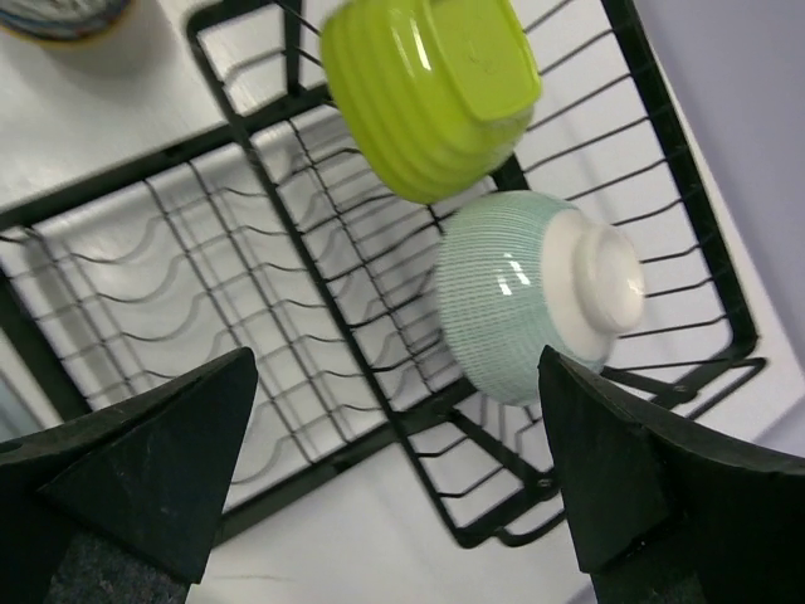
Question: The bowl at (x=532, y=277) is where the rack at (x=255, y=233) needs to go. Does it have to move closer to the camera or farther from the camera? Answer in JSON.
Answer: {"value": "closer"}

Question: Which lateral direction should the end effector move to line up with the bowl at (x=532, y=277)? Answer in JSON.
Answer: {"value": "right"}

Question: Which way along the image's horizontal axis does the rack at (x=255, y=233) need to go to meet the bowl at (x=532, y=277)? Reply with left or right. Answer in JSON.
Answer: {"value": "right"}

